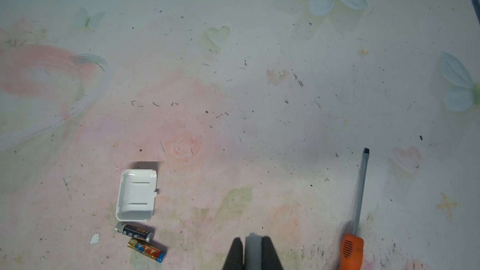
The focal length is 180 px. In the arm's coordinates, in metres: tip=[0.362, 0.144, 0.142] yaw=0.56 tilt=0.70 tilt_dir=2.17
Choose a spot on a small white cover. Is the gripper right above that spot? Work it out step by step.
Small white cover: at (136, 195)
Going straight down, the gripper lands at: (251, 214)
Gap right in the picture ≈ -0.137 m
Gap up in the picture ≈ 0.021 m
Picture right, in the arm's axes = (cos(yaw), sin(yaw)) = (cos(0.56), sin(0.56)) = (0.847, 0.531)
Picture up, in the arm's axes = (-sin(yaw), cos(yaw)) = (-0.531, 0.847)
Move = gap right × picture right + gap up × picture up = -0.137 × (0.847, 0.531) + 0.021 × (-0.531, 0.847) = (-0.127, -0.055) m
New position = tip + move = (0.362, 0.144) + (-0.127, -0.055) = (0.235, 0.089) m
Length of the move = √((-0.127)² + (-0.055)²) = 0.138 m
Lined up (within 0.02 m)? 0.138 ≥ 0.02, so no
